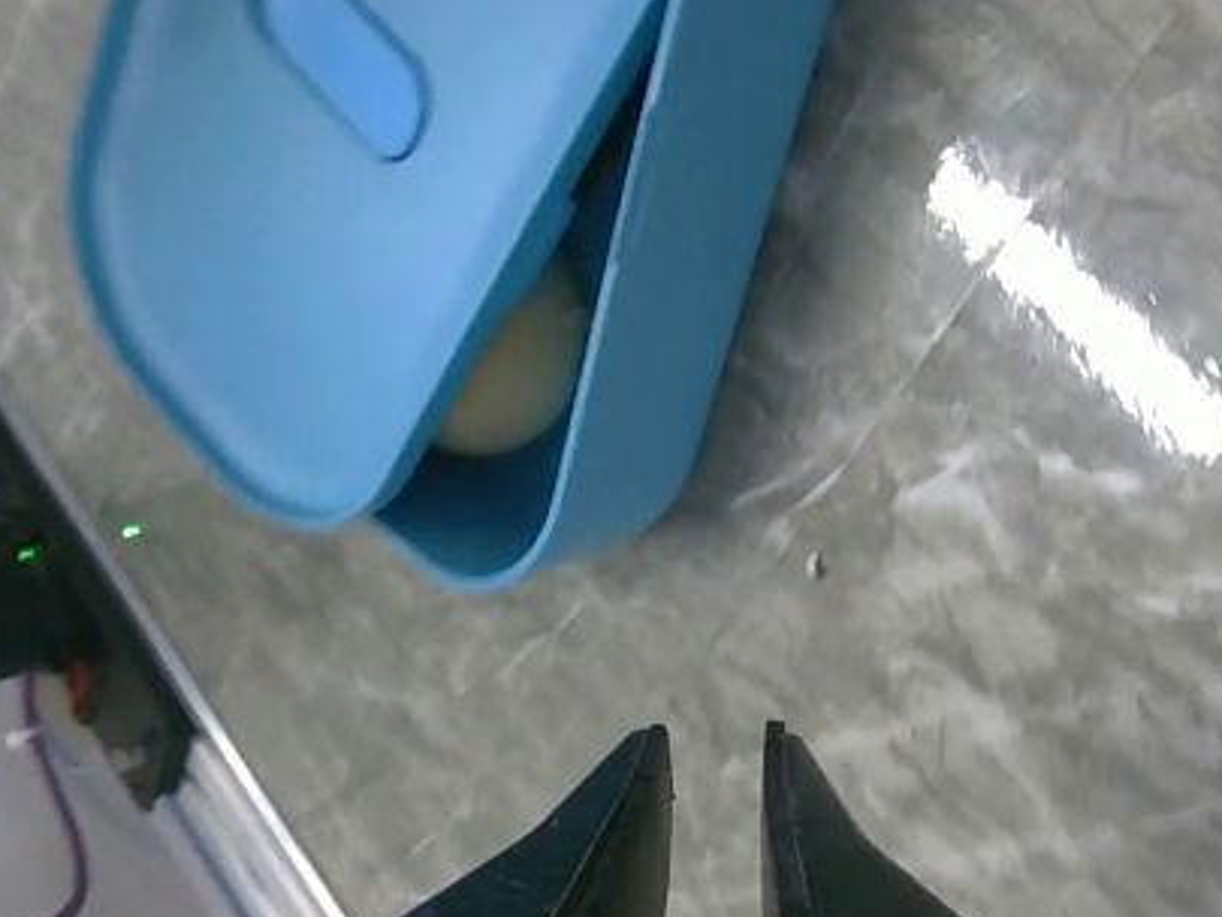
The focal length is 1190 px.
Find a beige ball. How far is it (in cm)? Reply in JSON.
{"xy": [520, 390], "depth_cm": 24.2}
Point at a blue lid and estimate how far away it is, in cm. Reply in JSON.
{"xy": [351, 98], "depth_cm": 21.2}
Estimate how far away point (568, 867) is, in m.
0.100
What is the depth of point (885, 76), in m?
0.198
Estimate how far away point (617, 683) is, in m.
0.286
